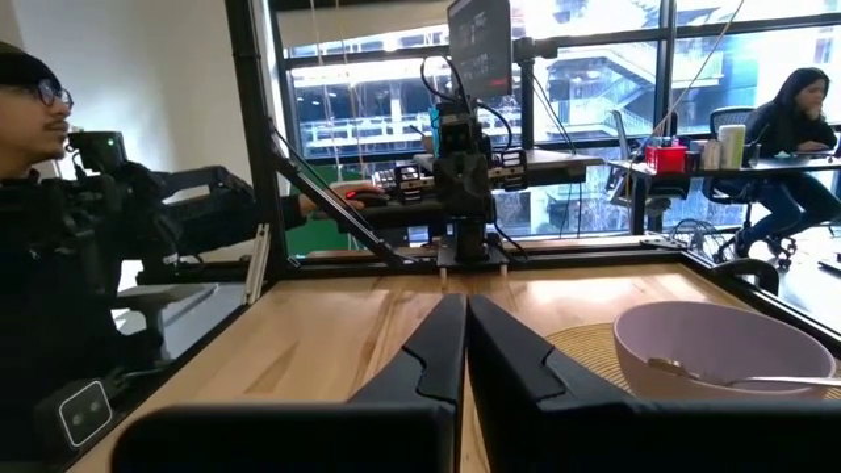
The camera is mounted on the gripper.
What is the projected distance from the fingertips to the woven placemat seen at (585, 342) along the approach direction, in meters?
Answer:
0.331 m.
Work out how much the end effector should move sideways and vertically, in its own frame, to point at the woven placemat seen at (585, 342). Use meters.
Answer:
0.174 m right, then 0.235 m down.
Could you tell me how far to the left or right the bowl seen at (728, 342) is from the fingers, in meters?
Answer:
0.262 m right.
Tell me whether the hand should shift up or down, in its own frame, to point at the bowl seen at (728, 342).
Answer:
Down.
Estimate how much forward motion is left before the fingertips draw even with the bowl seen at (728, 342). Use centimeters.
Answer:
23.1 cm.
